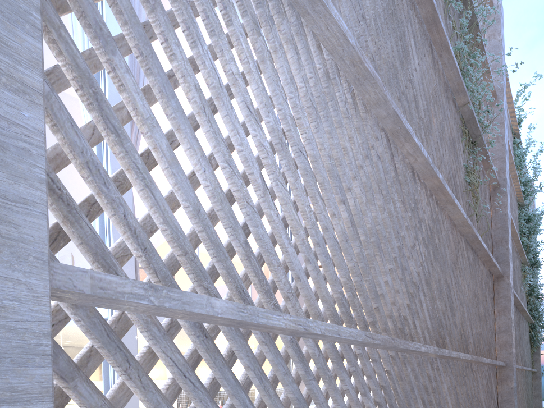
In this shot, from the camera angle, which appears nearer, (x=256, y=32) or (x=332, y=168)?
(x=256, y=32)

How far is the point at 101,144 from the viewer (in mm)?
3231

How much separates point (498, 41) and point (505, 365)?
285 cm

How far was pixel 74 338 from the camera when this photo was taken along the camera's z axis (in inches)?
146

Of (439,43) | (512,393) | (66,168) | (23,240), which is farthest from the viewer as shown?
(66,168)

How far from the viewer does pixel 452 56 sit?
2873 millimetres

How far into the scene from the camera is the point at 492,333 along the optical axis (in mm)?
3904

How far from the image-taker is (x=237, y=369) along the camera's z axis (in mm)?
4646

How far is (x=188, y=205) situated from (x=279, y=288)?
329 mm

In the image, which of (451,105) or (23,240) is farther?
(451,105)

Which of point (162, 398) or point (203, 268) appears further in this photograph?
point (203, 268)

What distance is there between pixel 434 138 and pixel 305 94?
1.49 meters

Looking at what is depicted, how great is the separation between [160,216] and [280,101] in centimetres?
55

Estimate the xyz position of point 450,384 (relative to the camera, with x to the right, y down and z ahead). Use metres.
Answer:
(0.97, 0.92, 2.33)

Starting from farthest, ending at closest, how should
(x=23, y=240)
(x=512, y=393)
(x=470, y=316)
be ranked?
1. (x=512, y=393)
2. (x=470, y=316)
3. (x=23, y=240)

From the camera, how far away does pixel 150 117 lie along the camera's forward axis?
831 millimetres

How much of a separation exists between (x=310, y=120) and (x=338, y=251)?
35 centimetres

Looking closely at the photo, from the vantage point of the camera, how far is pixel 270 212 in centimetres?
110

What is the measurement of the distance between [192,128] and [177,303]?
379mm

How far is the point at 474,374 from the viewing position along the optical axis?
2999 millimetres

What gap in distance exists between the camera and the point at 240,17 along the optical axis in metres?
4.66

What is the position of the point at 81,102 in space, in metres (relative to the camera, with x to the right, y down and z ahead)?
(-1.31, -0.64, 3.64)

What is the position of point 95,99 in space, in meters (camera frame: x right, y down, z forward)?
(-0.25, -0.14, 0.75)
